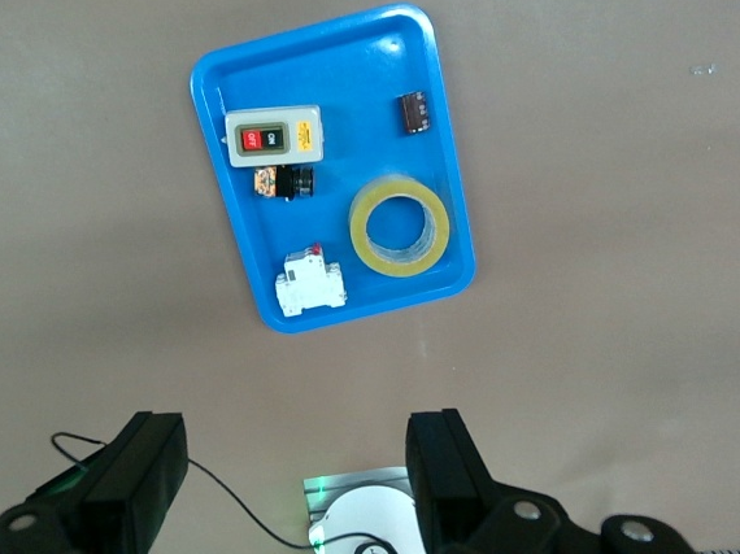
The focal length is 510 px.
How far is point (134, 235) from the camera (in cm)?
60.4
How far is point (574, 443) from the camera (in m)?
0.704
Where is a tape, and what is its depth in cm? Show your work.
Location: (399, 228)
Edges: (361, 191), (434, 263)
Span in pixels = √((434 - 361)² + (263 - 191)²) = 103 px
True span ≈ 11.7 cm
Depth = focal length × true span / span in pixels = 510 × 11.7 / 103 = 57.9 cm
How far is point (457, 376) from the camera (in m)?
0.670
